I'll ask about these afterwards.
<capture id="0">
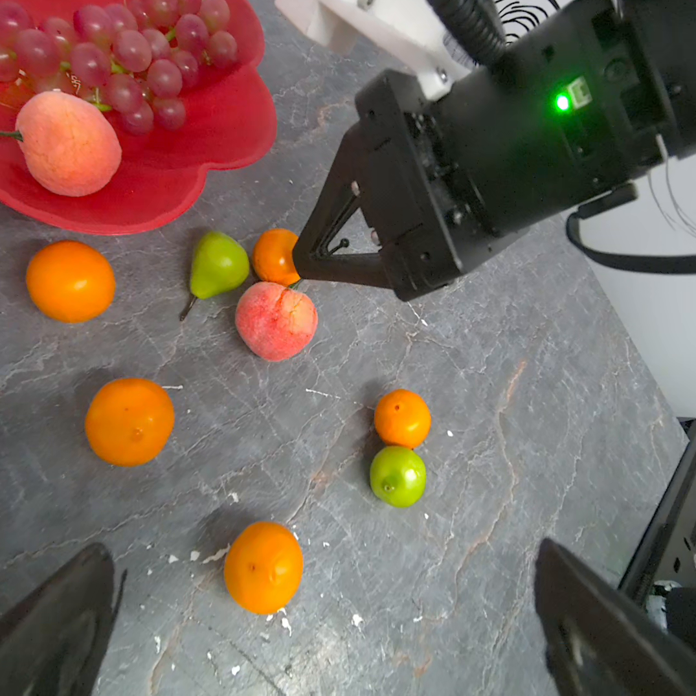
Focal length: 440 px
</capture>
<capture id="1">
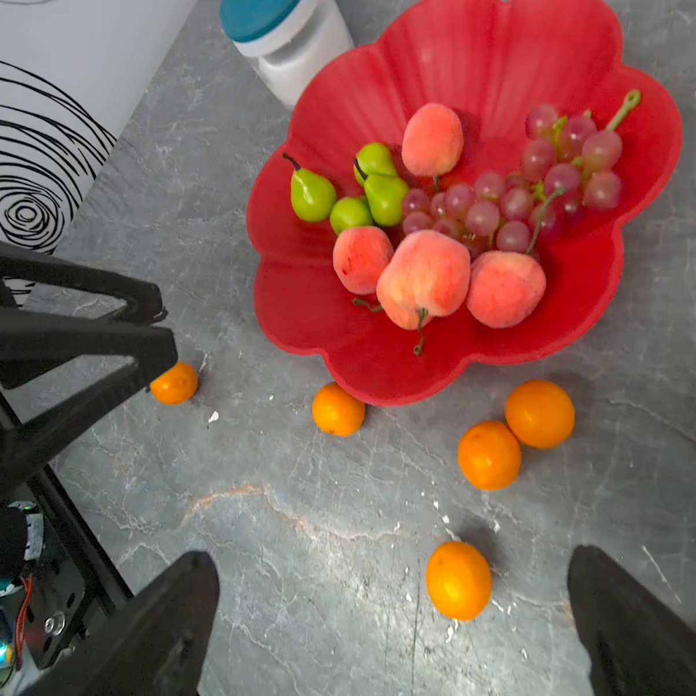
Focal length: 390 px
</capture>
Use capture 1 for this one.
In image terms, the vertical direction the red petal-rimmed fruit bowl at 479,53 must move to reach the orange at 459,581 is down.
